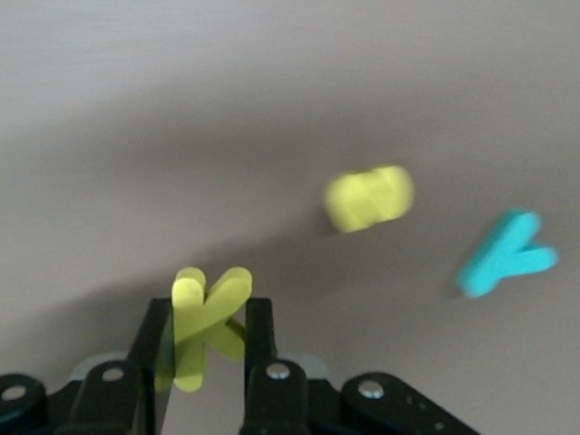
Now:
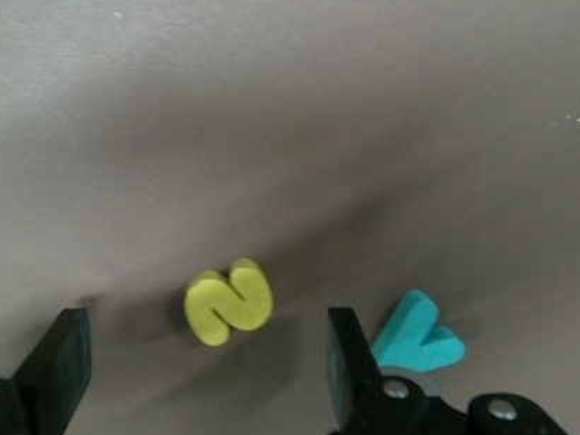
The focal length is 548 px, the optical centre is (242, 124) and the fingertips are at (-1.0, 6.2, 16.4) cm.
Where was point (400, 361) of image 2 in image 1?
[497, 263]
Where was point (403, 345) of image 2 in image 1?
[503, 250]
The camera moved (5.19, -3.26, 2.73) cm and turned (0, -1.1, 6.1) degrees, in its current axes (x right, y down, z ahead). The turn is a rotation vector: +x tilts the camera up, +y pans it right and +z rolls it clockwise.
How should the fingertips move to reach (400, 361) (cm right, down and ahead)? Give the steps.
In image 1: (497, 263)
Lens distortion: small
With the camera's turn undone = (497, 263) rotated by (0, 1.1, -6.1) degrees = (523, 236)
Disparity in y = 236 - 361 = -125 px
Pixels from centre = 236 - 124 = 112 px
Depth = (focal length · move down - pixels from centre · move ahead) / disparity = (548 · (-3.26) - 112 · 2.73) / (-125) = (-1786.48 - 305.76) / (-125) = -2092.24 / (-125) = 16.7 cm
Right of the camera = (x - centre x) · depth / focal length = (400 - 242) · 16.7 / 548 = 4.8 cm
Down from the camera = (y - centre y) · depth / focal length = (361 - 124) · 16.7 / 548 = 7.2 cm
From the fingertips = (right, down, depth) - fingertips = (4.8, 7.2, 16.7) - (-1.0, 6.2, 16.4) = (5.8, 1.0, 0.3) cm
Between the fingers? no
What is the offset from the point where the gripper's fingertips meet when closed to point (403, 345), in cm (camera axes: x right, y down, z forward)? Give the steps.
In image 1: (503, 250)
Lens distortion: small
With the camera's turn undone = (503, 250) rotated by (0, 1.1, -6.1) degrees = (528, 222)
Disparity in x = 528 - 403 = 125 px
Pixels from centre = 528 - 242 = 286 px
Depth = (focal length · move right - pixels from centre · move ahead) / disparity = (548 · 5.19 - 286 · 2.73) / 125 = (2844.12 - 780.78) / 125 = 2063.34 / 125 = 16.5 cm
Right of the camera = (x - centre x) · depth / focal length = (403 - 242) · 16.5 / 548 = 4.8 cm
Down from the camera = (y - centre y) · depth / focal length = (345 - 124) · 16.5 / 548 = 6.7 cm
From the fingertips = (right, down, depth) - fingertips = (4.8, 6.7, 16.5) - (-1.0, 6.2, 16.4) = (5.8, 0.5, 0.1) cm
Between the fingers? no
